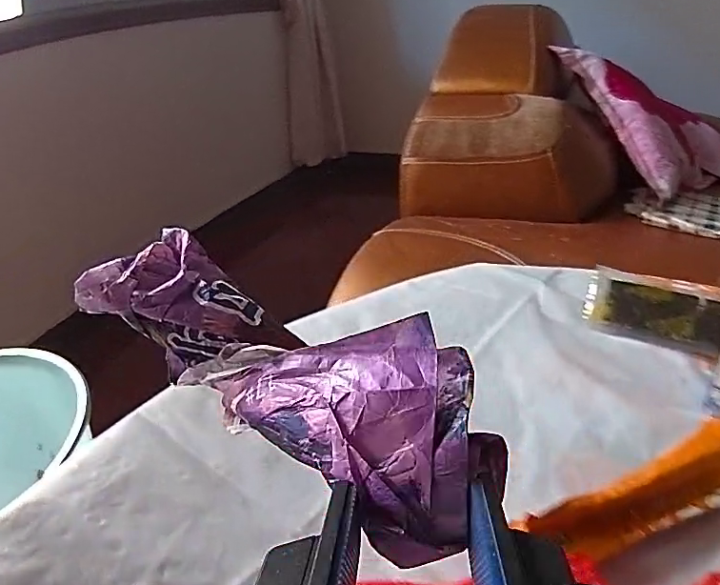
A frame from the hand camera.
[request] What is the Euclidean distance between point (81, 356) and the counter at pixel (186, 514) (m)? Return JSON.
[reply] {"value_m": 1.53}
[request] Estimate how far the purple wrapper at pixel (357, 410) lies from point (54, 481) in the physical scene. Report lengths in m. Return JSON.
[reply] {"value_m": 0.20}
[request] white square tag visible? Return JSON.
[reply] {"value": false}
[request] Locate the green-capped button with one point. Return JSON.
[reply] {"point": null}
